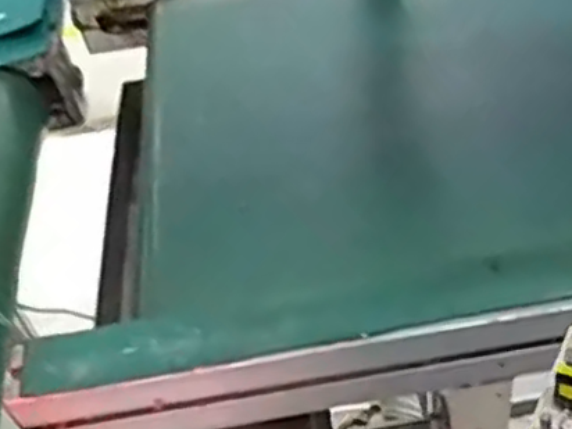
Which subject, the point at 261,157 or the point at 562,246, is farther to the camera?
the point at 261,157

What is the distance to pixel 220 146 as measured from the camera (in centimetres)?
64.3

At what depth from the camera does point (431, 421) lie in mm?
550

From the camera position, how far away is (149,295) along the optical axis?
50.8 cm

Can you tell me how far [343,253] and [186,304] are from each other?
10.2cm

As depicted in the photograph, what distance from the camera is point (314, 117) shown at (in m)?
0.654

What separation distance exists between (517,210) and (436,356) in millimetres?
114

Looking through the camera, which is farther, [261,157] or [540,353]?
[261,157]

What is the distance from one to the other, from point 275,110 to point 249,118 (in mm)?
22

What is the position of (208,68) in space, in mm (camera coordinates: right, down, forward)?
(-62, -119, 709)

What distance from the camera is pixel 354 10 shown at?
0.737 m

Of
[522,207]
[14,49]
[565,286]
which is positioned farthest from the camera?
[14,49]

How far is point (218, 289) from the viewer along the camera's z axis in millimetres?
509

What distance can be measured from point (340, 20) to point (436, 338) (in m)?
0.363

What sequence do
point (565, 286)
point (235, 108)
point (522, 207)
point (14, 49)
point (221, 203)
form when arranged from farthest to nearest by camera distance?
point (14, 49)
point (235, 108)
point (221, 203)
point (522, 207)
point (565, 286)

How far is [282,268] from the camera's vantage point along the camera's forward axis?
52.0cm

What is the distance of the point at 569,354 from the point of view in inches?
15.14

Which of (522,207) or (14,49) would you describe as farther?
(14,49)

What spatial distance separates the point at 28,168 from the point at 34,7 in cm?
16.4

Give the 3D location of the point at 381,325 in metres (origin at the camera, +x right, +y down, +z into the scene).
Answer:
(0.055, 0.064, 0.465)

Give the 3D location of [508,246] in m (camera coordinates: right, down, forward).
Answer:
(0.135, 0.019, 0.486)

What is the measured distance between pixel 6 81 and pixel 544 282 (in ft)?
1.664

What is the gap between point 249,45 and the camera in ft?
2.408
